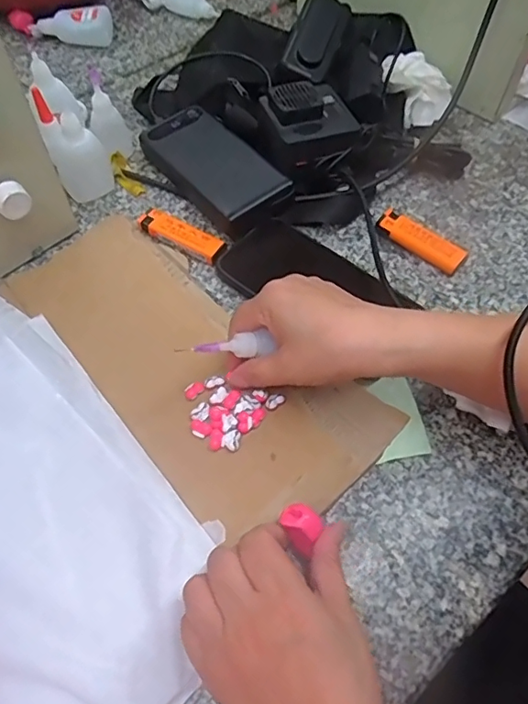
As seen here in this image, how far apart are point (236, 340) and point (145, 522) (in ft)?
0.415

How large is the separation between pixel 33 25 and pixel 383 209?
0.474 m

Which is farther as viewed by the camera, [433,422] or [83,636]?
[433,422]

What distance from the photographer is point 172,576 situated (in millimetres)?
309

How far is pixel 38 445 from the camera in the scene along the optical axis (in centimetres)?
35.0

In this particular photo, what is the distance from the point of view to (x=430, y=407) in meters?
0.385

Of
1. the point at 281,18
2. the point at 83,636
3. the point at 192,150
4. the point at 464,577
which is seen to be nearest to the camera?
the point at 83,636

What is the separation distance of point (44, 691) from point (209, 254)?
1.039 ft

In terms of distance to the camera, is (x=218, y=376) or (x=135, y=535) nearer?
(x=135, y=535)

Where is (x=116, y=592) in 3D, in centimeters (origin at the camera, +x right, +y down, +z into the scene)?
(-8.5, 13.8, 30.7)

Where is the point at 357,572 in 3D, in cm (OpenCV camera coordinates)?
(5.7, 13.5, 32.8)

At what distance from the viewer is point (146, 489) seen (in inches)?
13.03

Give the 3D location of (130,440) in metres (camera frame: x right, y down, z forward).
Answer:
(-0.087, 0.058, 0.348)

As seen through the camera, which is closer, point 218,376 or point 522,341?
point 522,341

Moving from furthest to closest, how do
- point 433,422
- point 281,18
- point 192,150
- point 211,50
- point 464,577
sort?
1. point 281,18
2. point 211,50
3. point 192,150
4. point 433,422
5. point 464,577

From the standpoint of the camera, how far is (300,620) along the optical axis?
25.2 centimetres

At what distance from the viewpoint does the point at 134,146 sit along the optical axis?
1.755 ft

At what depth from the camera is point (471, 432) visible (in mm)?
374

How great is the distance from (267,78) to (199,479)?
391mm

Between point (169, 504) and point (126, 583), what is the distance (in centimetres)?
4.9

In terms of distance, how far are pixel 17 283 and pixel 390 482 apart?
1.095ft

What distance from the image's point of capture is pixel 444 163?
505 mm

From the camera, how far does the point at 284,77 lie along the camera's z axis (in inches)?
20.54
